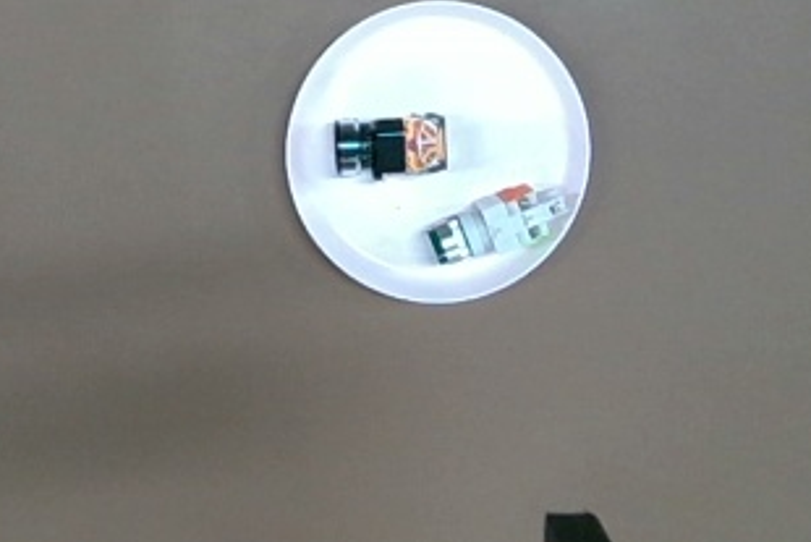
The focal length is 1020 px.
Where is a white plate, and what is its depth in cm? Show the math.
Position in the image: (453, 58)
Edge pixels: (331, 258), (544, 45)
Span in the image = sqrt((544 - 331)^2 + (258 - 45)^2) = 301 px
True span ≈ 18.4 cm
Depth = focal length * true span / span in the image = 1020 * 18.4 / 301 = 62.4 cm
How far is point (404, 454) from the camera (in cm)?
65.2
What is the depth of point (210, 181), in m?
0.639
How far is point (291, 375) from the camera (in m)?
0.649
